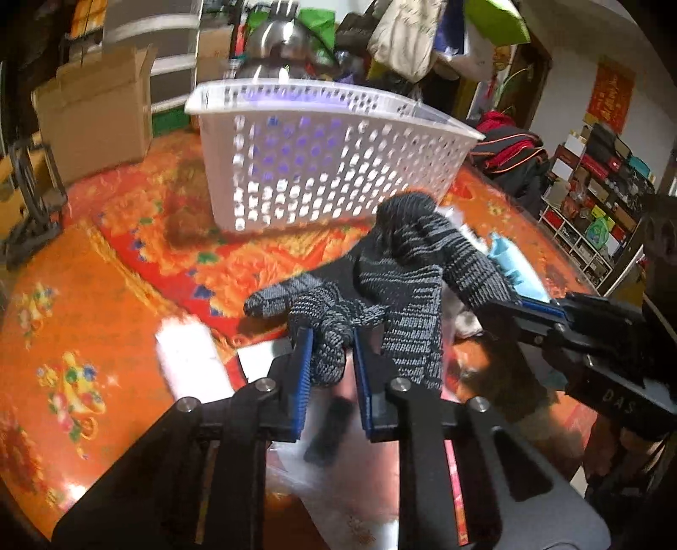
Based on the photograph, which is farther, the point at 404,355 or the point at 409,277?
the point at 409,277

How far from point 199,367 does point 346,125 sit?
7.43 inches

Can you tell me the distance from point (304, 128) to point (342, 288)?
117mm

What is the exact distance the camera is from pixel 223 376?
0.403ft

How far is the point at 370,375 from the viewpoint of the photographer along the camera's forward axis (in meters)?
0.09

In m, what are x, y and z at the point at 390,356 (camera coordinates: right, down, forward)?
(0.031, 0.046, 0.127)

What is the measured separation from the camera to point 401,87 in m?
0.84

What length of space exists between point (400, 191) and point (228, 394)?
0.786 feet

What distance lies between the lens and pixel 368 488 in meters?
0.10

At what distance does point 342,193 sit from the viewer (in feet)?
0.76

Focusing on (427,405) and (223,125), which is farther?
(223,125)

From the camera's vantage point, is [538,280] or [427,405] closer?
[427,405]

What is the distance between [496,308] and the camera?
4.83 inches

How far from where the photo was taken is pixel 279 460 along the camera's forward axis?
0.11 metres

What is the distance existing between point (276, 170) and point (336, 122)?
2.28 inches

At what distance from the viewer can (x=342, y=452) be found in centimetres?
11.7

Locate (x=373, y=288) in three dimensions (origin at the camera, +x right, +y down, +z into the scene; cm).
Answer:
(2.7, 1.4, 16.7)

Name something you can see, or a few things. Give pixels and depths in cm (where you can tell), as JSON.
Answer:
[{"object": "white perforated basket", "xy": [322, 161], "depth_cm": 19.5}, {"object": "clear plastic bag", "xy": [339, 444]}, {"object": "white roll", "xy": [191, 360], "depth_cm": 11.8}, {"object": "dark grey knitted glove", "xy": [398, 271], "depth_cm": 17.3}]
